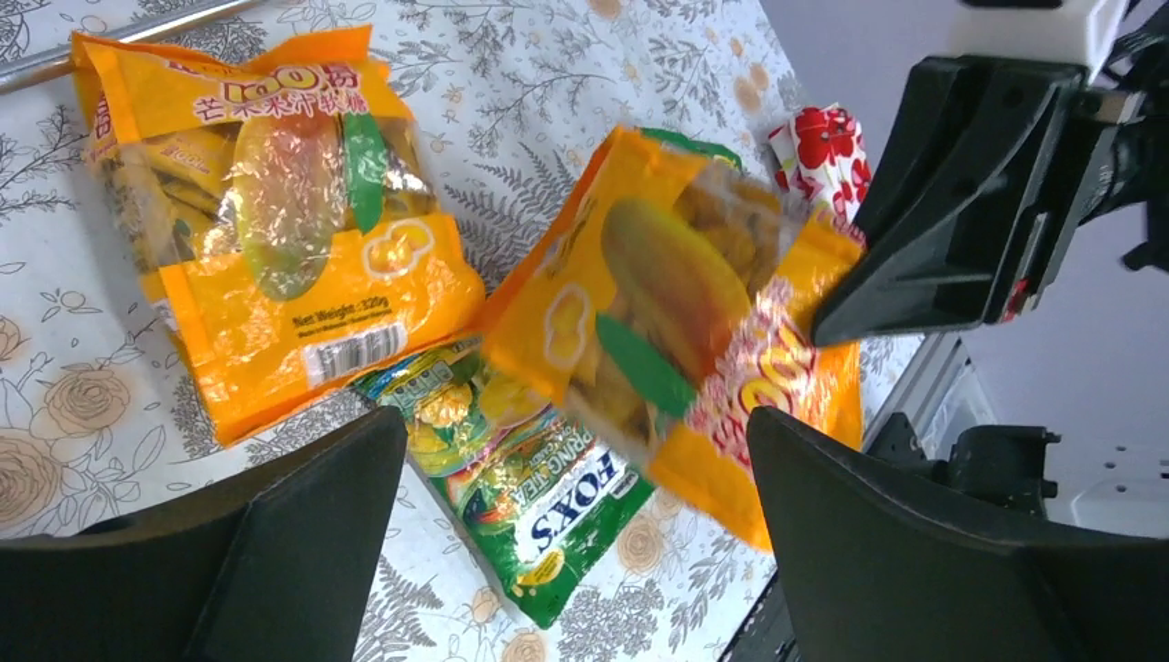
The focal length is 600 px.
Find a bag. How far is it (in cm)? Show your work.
Position in the image: (310, 282)
Edges: (133, 248), (412, 126)
Apparent size = √((412 - 133)² + (248 - 126)²) = 305 px
Actual size ≈ 12.8 cm
Distance = focal length × actual size / apparent size = 600 × 12.8 / 305 = 25.2 cm
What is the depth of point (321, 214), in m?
0.26
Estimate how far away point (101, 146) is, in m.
0.23
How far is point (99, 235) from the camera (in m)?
0.26
